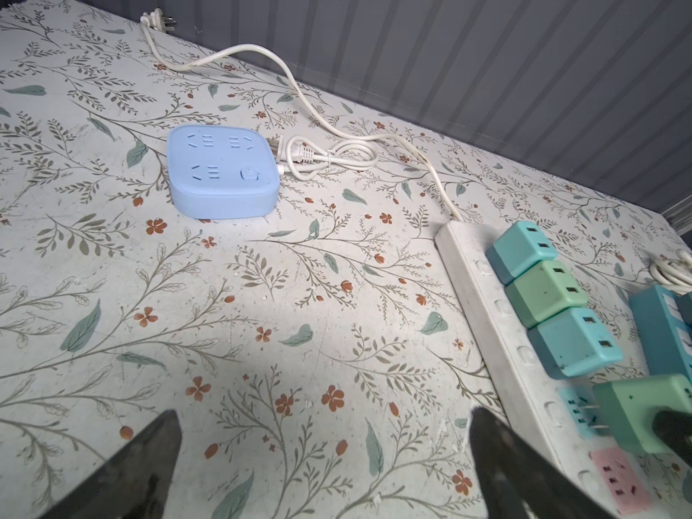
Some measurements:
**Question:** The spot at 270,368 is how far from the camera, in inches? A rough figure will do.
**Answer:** 8 inches

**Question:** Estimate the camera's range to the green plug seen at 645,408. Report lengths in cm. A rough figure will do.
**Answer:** 21 centimetres

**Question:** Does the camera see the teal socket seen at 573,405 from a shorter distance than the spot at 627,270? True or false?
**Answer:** true

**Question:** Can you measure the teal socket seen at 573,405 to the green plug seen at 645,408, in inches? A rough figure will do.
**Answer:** 2 inches

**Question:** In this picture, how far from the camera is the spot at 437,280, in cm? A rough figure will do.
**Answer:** 32 centimetres

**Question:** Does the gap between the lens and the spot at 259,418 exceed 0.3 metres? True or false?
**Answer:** false

